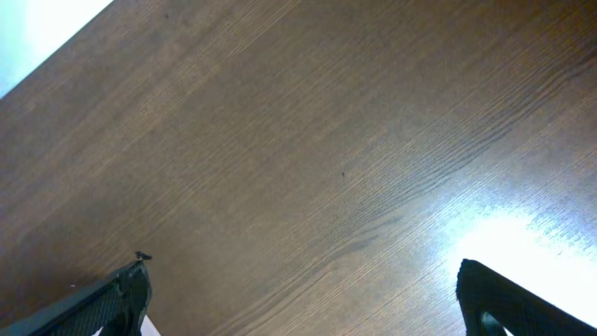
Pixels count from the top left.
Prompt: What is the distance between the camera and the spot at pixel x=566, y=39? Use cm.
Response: 35.3

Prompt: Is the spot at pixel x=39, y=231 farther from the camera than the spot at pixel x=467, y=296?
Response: Yes

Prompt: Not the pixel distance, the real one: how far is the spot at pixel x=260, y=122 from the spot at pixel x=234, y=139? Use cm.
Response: 3.8

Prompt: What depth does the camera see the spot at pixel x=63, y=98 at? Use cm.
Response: 37.4

